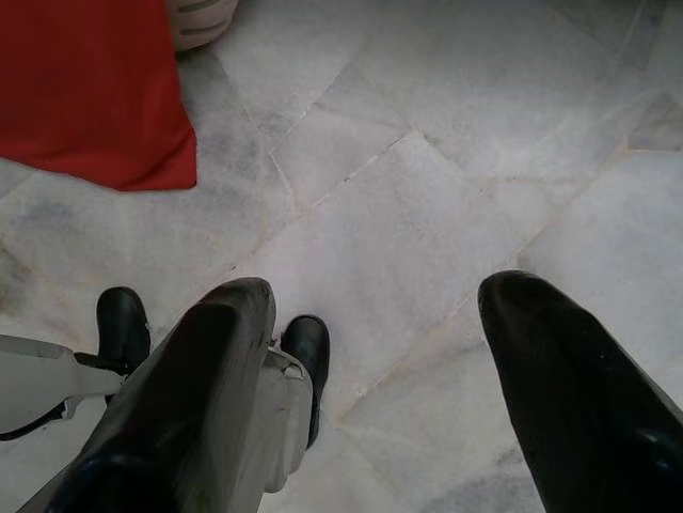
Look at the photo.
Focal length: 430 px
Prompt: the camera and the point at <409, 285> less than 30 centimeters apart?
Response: No.

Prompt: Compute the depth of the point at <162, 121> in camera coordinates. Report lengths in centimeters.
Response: The point at <162, 121> sits about 57.6 centimeters away.

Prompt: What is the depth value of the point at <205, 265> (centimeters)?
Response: 65.2 centimeters from the camera.

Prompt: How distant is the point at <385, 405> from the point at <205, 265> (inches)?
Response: Somewhere around 13.5 inches.

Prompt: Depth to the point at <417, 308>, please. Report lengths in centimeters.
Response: Looks like 63.9 centimeters.

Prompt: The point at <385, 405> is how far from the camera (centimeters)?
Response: It's about 63.8 centimeters away.

